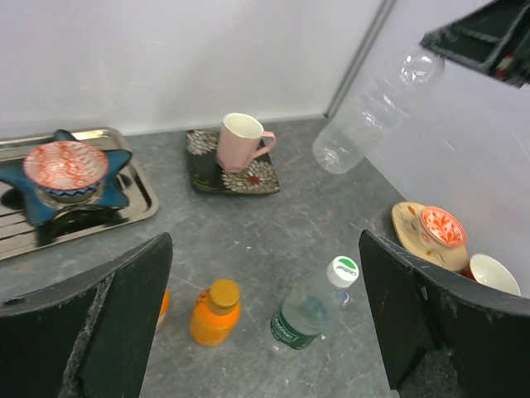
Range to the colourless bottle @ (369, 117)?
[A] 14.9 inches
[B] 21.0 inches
A
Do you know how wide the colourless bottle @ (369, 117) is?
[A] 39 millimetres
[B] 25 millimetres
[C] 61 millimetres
C
